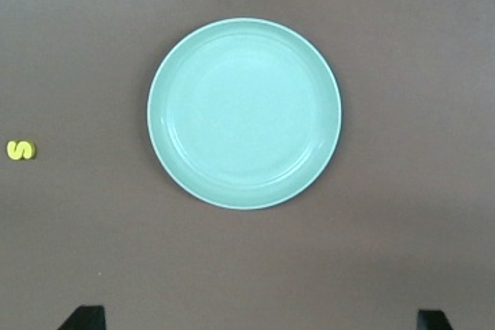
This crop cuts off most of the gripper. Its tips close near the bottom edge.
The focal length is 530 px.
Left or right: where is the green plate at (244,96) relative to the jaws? Left
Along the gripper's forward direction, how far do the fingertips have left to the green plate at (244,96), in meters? 0.407 meters
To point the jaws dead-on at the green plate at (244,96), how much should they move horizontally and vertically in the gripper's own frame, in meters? 0.045 meters to the left and 0.048 meters up
